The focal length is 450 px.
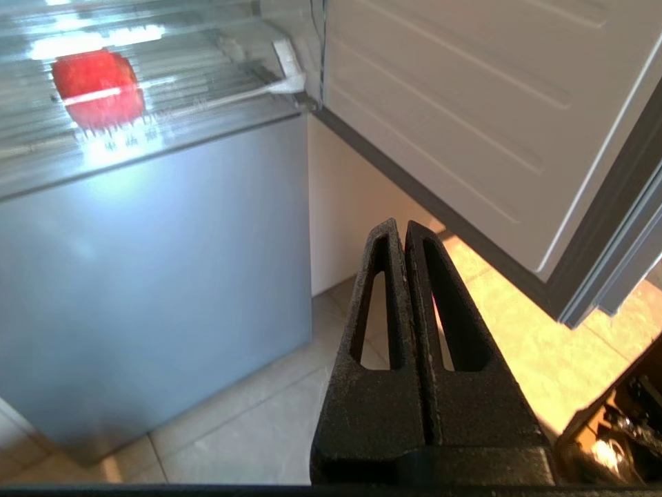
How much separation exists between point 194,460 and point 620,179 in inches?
43.07

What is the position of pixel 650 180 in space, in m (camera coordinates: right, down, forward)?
(0.223, -0.048, 0.296)

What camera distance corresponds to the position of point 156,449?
1.101m

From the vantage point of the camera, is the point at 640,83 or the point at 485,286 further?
the point at 485,286

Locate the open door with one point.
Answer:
(473,103)

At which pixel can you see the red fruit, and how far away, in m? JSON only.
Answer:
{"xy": [98, 83], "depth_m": 0.453}

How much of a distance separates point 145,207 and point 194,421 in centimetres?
65.7

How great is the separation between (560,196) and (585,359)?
1152 mm

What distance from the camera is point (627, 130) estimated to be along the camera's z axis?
0.289 meters

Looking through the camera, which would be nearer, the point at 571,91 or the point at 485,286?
the point at 571,91

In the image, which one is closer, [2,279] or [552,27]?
[552,27]

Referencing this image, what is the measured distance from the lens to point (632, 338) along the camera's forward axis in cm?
133.0

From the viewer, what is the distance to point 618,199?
1.032 feet

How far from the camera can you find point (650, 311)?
1403 mm

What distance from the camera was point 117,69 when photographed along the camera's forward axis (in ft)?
1.491

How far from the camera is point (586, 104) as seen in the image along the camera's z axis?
30.3cm

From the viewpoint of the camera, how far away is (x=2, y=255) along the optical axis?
641mm

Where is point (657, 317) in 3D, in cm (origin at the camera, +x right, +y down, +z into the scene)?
(107.2, 22.6, 138.6)

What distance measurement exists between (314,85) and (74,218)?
39.3 cm
